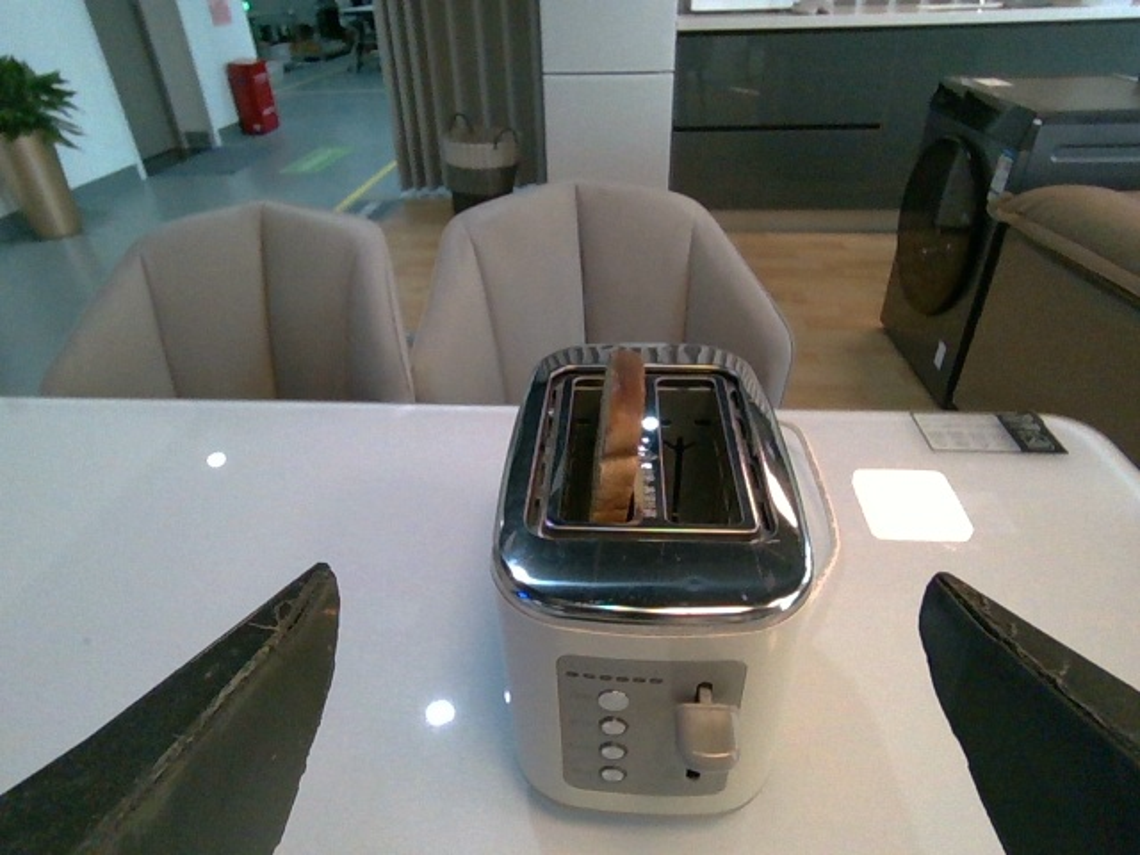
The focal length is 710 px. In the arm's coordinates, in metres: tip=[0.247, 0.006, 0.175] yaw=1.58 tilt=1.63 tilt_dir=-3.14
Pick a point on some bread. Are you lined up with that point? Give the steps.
Bread: at (622, 435)
Going straight down, the gripper lands: below the picture
Error right in the picture ≈ 0.015 m
Error up in the picture ≈ 0.245 m
Picture right, in the arm's axes = (cos(yaw), sin(yaw)) = (cos(1.58), sin(1.58)) = (-0.009, 1.000)
Picture up, in the arm's axes = (-sin(yaw), cos(yaw)) = (-1.000, -0.009)
Move = error right * picture right + error up * picture up = 0.015 * (-0.009, 1.000) + 0.245 * (-1.000, -0.009) = (-0.245, 0.013) m
Goal = tip + move = (0.247, 0.006) + (-0.245, 0.013) = (0.002, 0.019) m
Distance to move = sqrt((-0.245)^2 + 0.013^2) = 0.245 m
Lined up (within 0.02 m)? 0.245 >= 0.02, so no
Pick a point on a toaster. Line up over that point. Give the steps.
Toaster: at (652, 606)
Going straight down, the gripper lands: below the picture
Error right in the picture ≈ 0.022 m
Error up in the picture ≈ 0.155 m
Picture right, in the arm's axes = (cos(yaw), sin(yaw)) = (cos(1.58), sin(1.58)) = (-0.009, 1.000)
Picture up, in the arm's axes = (-sin(yaw), cos(yaw)) = (-1.000, -0.009)
Move = error right * picture right + error up * picture up = 0.022 * (-0.009, 1.000) + 0.155 * (-1.000, -0.009) = (-0.155, 0.021) m
Goal = tip + move = (0.247, 0.006) + (-0.155, 0.021) = (0.092, 0.027) m
Distance to move = sqrt((-0.155)^2 + 0.021^2) = 0.156 m
Lined up to begin with (within 0.02 m)? 0.156 >= 0.02, so no
